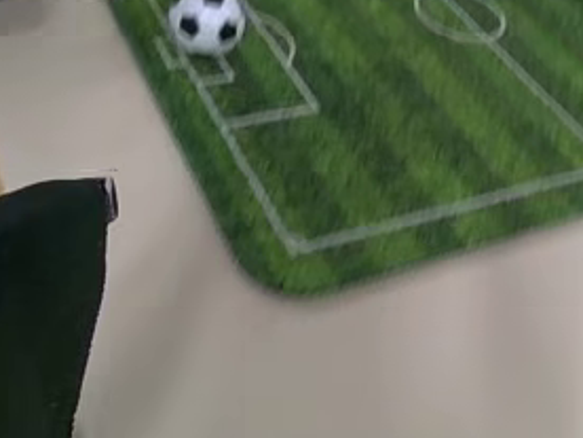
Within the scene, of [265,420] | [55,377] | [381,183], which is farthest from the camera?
[381,183]

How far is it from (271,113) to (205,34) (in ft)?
0.116

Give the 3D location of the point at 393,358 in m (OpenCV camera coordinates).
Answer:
(0.023, 0.030, 0.185)

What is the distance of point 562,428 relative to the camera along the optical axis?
175mm

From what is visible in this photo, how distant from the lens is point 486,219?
21.6cm

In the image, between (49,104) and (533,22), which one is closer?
(49,104)

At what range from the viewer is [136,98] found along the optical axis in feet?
0.788

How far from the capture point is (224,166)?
0.725ft

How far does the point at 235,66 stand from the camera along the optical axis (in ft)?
0.829

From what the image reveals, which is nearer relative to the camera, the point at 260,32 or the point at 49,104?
the point at 49,104

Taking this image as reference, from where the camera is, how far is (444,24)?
11.18 inches

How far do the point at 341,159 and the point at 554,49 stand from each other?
0.340 feet

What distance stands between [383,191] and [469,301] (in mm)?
39

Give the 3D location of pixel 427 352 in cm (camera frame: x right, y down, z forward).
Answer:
(3.0, 2.9, 18.6)

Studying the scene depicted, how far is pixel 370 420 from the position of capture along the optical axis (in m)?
0.174

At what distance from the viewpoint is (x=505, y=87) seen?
0.261 metres

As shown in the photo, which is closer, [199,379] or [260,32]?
[199,379]

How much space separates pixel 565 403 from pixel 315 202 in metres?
0.078

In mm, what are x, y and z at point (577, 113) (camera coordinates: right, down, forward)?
(91, -33, 255)

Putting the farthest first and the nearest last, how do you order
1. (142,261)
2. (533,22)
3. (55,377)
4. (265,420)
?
(533,22), (142,261), (265,420), (55,377)

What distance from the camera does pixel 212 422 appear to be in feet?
0.559

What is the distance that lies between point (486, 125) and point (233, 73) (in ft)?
0.256

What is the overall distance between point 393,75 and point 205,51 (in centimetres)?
5.9
